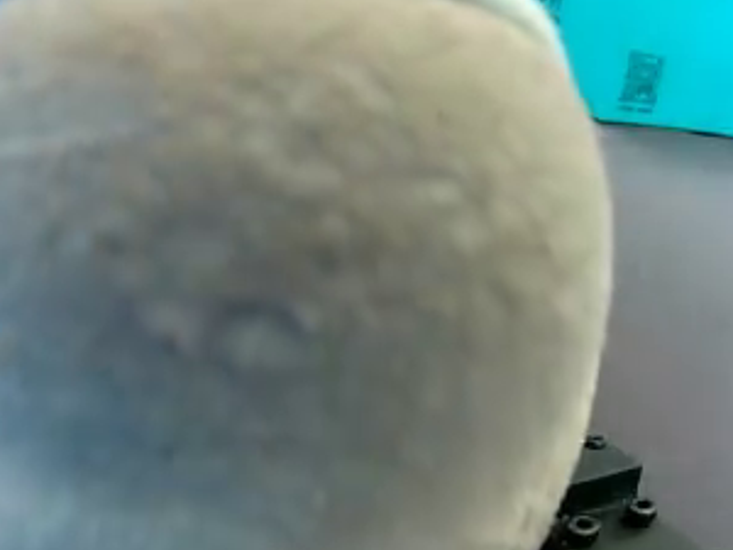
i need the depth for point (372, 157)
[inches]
1.7 inches
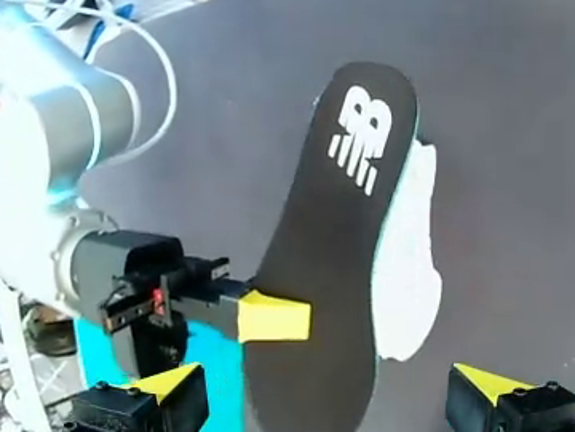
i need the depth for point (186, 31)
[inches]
24.4 inches
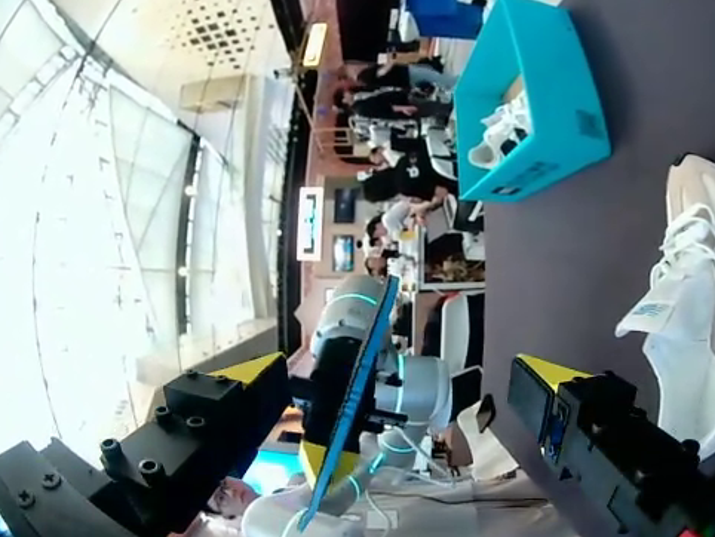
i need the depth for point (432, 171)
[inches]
72.7 inches
